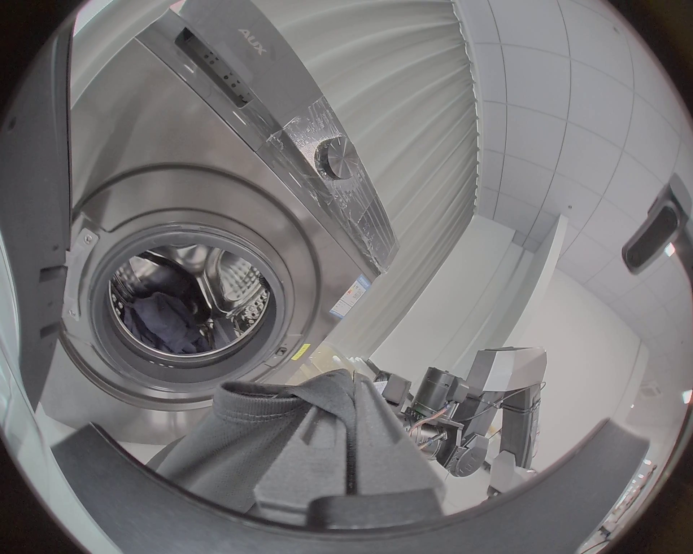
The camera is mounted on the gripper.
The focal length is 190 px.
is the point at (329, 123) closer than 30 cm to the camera Yes.
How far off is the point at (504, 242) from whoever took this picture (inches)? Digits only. 89.3
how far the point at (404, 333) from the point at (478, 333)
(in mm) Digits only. 1001
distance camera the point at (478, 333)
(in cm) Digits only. 209.0
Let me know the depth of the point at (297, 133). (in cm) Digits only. 18.1
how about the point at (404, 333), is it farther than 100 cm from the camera Yes.
